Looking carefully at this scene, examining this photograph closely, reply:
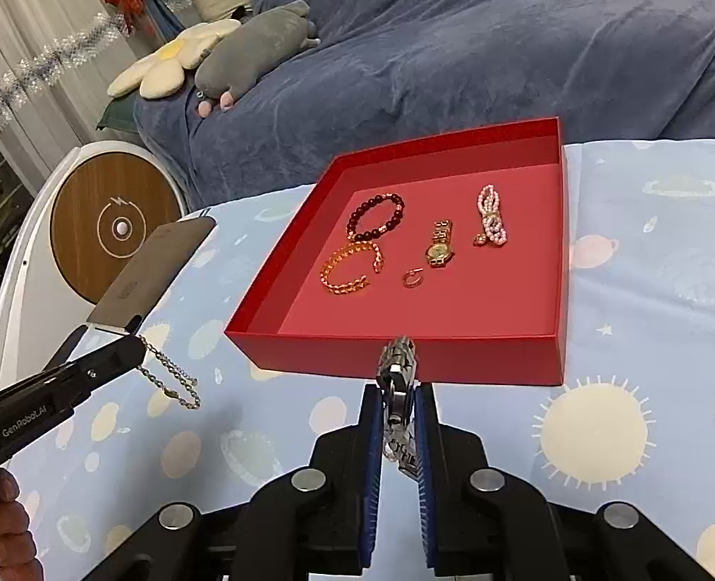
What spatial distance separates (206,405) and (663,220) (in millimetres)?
400

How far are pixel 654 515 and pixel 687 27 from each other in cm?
80.6

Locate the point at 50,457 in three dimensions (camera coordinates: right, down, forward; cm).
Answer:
(-38.0, 20.3, 40.4)

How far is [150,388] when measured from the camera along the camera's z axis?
403mm

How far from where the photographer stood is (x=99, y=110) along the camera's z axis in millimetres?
1297

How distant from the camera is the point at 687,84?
1.761ft

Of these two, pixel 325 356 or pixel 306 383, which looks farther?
pixel 306 383

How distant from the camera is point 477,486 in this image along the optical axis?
0.074m

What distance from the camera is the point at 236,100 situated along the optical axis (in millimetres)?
1120

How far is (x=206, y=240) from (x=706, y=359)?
579 millimetres

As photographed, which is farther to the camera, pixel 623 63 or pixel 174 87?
pixel 174 87

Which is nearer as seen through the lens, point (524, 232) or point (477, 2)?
point (524, 232)

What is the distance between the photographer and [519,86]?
71.1cm

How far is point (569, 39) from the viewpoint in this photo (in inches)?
24.49

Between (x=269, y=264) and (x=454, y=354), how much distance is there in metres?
0.193

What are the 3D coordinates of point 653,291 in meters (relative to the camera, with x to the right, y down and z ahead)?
(0.190, 0.001, 0.234)

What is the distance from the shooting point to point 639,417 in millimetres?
192
